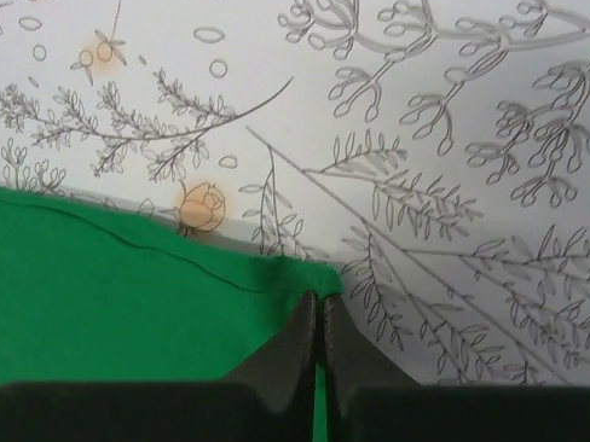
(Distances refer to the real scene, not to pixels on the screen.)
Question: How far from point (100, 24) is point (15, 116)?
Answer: 2.2 inches

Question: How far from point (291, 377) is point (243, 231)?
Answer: 3.4 inches

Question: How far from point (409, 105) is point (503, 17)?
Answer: 1.3 inches

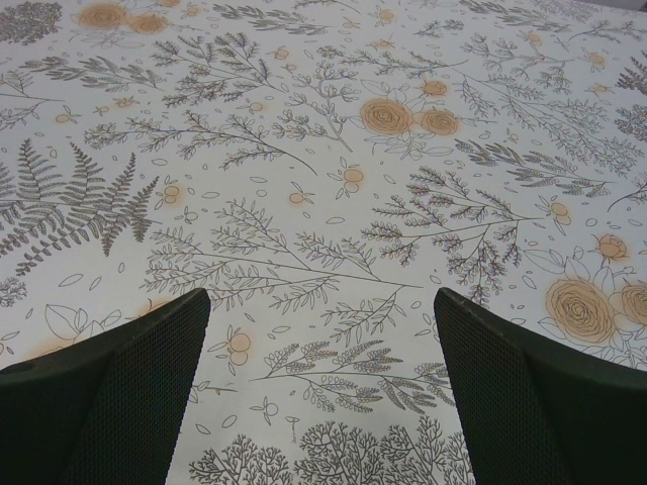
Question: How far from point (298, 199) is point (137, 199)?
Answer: 3.9 inches

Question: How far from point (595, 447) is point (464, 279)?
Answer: 6.8 inches

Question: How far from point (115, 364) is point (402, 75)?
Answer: 12.2 inches

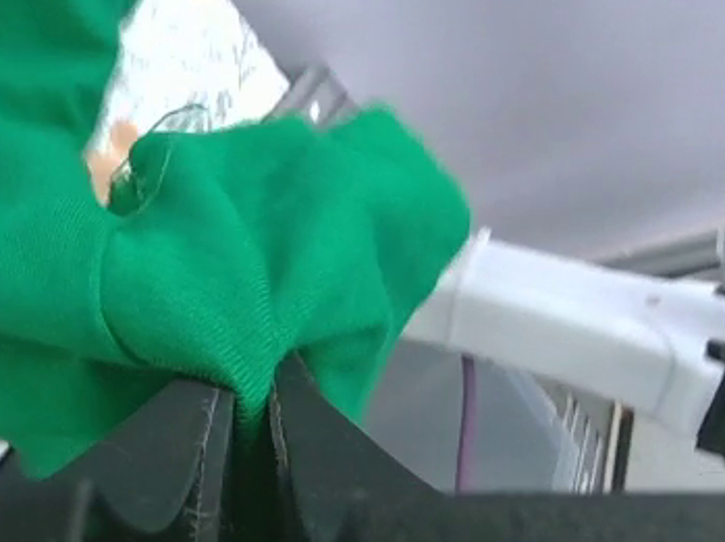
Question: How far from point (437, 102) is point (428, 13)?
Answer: 3.3 inches

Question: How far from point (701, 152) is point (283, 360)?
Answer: 25.6 inches

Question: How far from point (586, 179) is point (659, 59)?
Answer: 5.0 inches

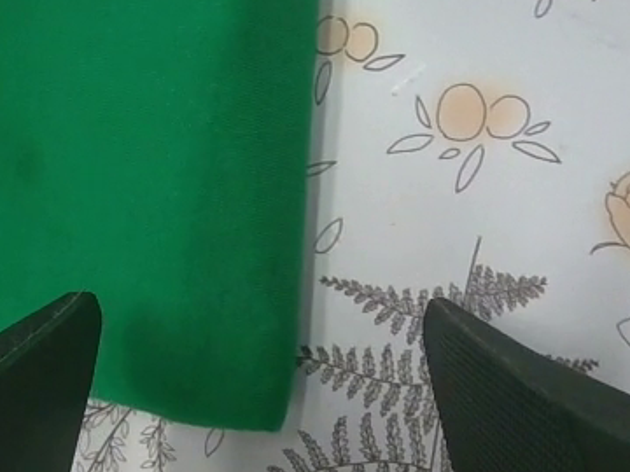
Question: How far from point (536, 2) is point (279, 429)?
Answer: 4.4 inches

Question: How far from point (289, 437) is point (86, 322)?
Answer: 2.3 inches

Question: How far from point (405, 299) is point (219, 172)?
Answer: 2.0 inches

